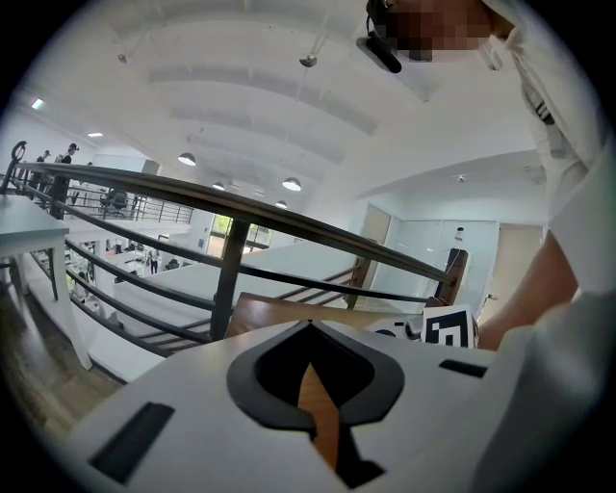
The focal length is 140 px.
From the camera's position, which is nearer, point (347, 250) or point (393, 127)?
point (347, 250)

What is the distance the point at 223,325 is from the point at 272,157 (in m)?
5.25

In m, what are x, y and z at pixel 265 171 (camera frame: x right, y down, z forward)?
(-1.706, -3.138, 5.465)

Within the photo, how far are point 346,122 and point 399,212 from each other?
2.70 metres

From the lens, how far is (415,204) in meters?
3.27

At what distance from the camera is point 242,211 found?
44.8 centimetres

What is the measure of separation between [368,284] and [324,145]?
410.6 cm

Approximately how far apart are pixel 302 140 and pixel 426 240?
13.588 ft

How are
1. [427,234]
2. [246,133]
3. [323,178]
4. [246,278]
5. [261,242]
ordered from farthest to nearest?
[261,242] > [323,178] > [246,133] > [427,234] > [246,278]

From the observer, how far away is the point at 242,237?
47.8 cm

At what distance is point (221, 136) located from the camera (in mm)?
3540

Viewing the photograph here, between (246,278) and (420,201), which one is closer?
(246,278)

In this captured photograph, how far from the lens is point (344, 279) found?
2.36 meters

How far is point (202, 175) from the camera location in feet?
17.15

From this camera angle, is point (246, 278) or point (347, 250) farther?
point (246, 278)

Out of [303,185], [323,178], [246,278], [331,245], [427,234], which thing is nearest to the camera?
[331,245]

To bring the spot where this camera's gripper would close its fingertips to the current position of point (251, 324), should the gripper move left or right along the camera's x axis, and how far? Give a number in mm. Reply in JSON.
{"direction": "left", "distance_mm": 134}

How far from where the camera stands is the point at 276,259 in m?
2.04

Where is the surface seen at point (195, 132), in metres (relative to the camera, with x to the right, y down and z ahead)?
(-3.558, -3.720, 3.230)

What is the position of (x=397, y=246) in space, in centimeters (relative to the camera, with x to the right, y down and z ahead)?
(258.6, -5.1, 375.7)

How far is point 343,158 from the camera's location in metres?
3.78

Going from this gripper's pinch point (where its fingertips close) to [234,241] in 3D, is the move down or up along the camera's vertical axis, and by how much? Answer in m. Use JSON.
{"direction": "up", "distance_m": 0.076}

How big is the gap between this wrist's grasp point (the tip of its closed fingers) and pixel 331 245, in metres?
0.46

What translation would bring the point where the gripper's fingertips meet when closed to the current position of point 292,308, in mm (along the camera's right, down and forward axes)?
(-53, 137, 323)

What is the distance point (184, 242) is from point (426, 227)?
991.7 centimetres

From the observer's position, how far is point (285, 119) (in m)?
2.85

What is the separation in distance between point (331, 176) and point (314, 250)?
3314 mm
